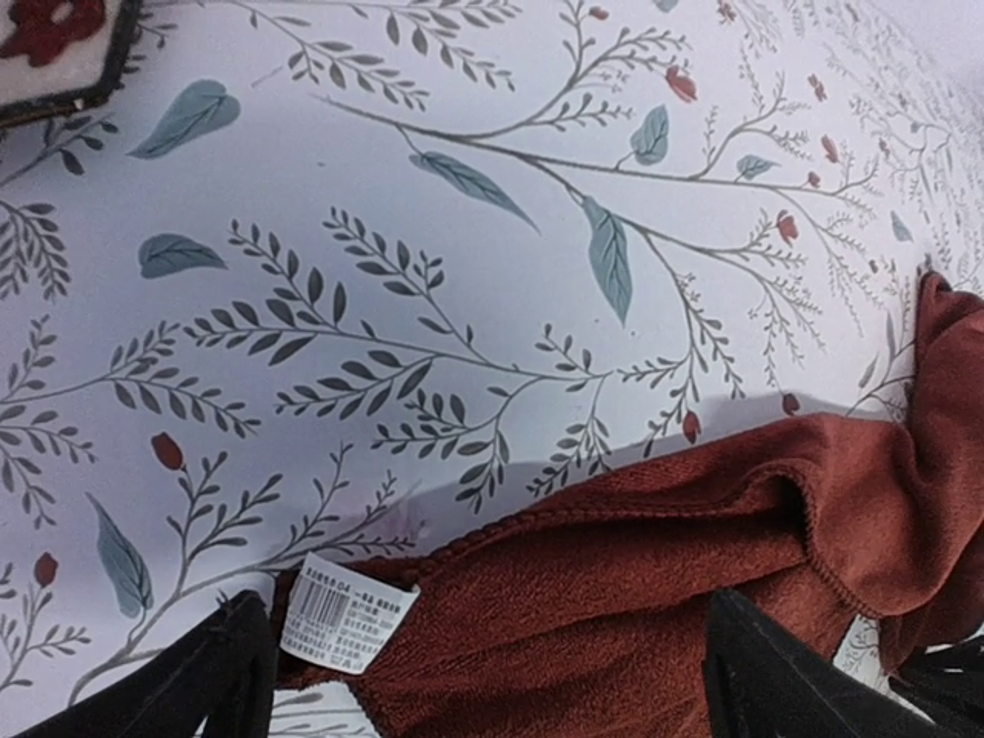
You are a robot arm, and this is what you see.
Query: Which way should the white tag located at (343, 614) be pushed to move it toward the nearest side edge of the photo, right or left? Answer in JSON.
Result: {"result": "left"}
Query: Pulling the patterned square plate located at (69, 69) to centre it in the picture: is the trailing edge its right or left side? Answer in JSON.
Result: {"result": "left"}
